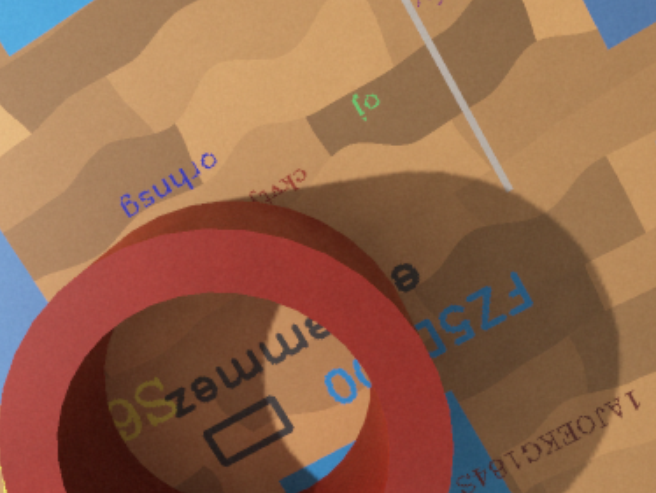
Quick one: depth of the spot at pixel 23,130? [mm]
217 millimeters.
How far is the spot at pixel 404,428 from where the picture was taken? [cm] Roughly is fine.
19 centimeters.
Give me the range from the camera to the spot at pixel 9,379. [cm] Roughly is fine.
18 centimeters.
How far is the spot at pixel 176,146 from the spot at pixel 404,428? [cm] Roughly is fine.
10 centimeters.
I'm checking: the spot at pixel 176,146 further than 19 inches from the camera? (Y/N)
N.
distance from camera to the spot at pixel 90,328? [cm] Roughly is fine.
18 centimeters.
